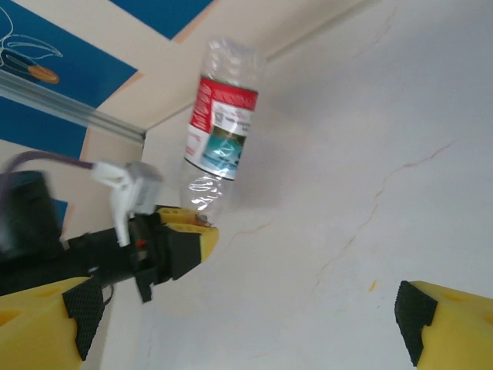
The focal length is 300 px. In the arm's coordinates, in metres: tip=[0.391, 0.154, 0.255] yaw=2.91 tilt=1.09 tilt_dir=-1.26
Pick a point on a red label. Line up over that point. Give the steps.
Red label: at (211, 90)
Spot straight below the gripper: (453, 305)
Offset right in the picture ≈ -0.120 m
Offset up in the picture ≈ 0.190 m
Picture right, in the arm's axes = (cos(yaw), sin(yaw)) = (cos(2.91), sin(2.91)) = (-0.973, 0.230)
Picture up, in the arm's axes = (-sin(yaw), cos(yaw)) = (-0.230, -0.973)
Move = offset right × picture right + offset up × picture up = -0.120 × (-0.973, 0.230) + 0.190 × (-0.230, -0.973) = (0.073, -0.212) m
Target = tip + move = (0.391, 0.154) + (0.073, -0.212) = (0.464, -0.058) m
Length of the move = √(0.073² + (-0.212)²) = 0.224 m
Lined up before moving (within 0.02 m)? 0.224 ≥ 0.02, so no
